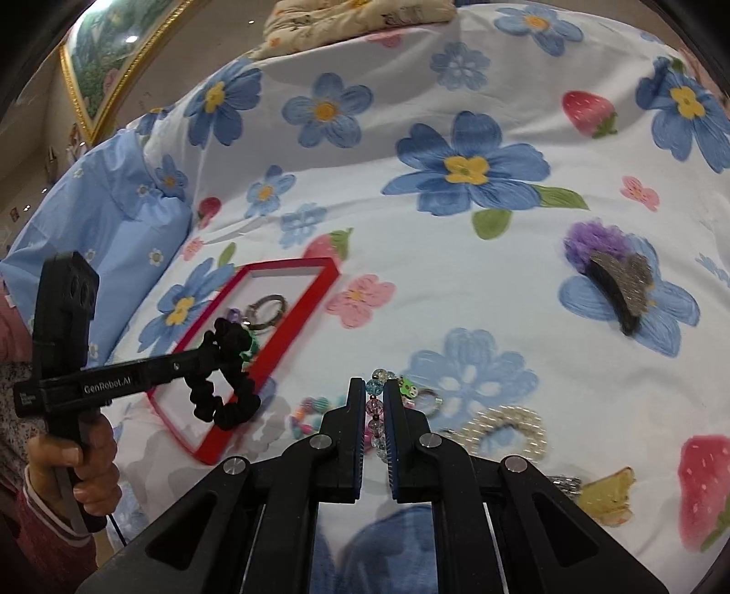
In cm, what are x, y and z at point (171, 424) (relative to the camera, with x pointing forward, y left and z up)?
(27.2, 25.5, -14.1)

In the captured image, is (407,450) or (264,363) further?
(264,363)

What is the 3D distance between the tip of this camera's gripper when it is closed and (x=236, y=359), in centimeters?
12.6

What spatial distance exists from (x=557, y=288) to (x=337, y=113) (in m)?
0.486

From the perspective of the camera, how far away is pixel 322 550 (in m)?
0.127

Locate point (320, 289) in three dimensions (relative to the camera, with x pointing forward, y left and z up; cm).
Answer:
(33.9, 6.2, 2.9)

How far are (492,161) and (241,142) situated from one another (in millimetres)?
533

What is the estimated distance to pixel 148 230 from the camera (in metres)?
0.587

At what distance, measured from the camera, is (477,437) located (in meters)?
0.172

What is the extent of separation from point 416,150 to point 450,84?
153mm

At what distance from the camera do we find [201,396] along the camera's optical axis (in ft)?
0.593

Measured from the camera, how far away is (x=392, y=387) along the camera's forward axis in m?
0.115

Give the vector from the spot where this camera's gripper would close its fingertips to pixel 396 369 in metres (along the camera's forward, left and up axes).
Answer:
(0.109, -0.021, -0.012)

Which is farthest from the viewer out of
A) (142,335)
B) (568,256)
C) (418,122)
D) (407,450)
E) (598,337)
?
(142,335)

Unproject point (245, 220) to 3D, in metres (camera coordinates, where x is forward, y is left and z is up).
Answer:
(0.571, 0.286, 0.211)

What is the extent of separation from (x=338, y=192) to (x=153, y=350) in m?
0.480

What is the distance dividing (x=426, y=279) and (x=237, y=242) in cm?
45.3

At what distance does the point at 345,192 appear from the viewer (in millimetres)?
486

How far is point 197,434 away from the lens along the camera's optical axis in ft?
0.848

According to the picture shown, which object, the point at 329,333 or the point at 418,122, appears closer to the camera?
the point at 329,333

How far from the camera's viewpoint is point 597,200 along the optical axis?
283 millimetres

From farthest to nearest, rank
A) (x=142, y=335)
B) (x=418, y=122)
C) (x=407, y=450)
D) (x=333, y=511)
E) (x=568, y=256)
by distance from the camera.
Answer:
(x=142, y=335) → (x=418, y=122) → (x=568, y=256) → (x=333, y=511) → (x=407, y=450)

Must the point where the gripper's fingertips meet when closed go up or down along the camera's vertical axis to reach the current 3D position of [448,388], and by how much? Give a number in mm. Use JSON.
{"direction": "down", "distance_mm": 22}

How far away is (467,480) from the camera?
2.36 inches

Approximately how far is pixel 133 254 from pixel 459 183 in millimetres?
810

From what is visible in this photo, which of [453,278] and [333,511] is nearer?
[333,511]

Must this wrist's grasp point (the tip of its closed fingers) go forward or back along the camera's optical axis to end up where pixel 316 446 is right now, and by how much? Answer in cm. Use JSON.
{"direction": "back", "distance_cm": 5.4}
